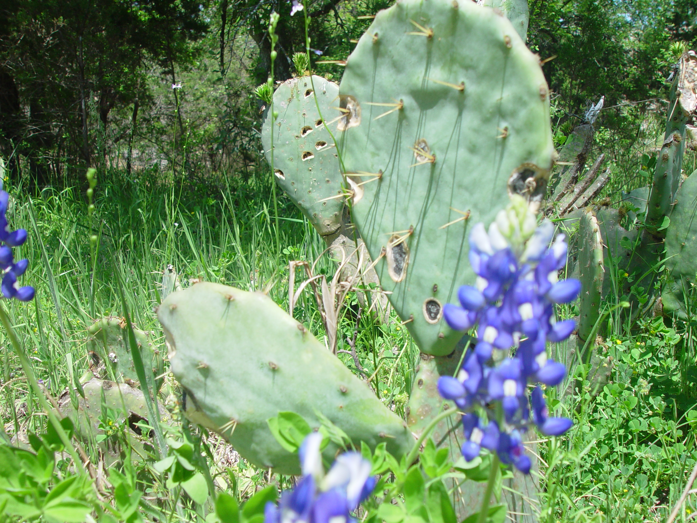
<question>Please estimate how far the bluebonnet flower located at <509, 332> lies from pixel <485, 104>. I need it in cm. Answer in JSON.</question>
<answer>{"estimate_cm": 18}</answer>
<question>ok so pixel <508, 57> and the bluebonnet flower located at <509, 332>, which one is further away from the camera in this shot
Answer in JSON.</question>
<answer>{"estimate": "pixel <508, 57>"}</answer>
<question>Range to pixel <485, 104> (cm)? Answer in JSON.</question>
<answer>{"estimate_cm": 39}</answer>
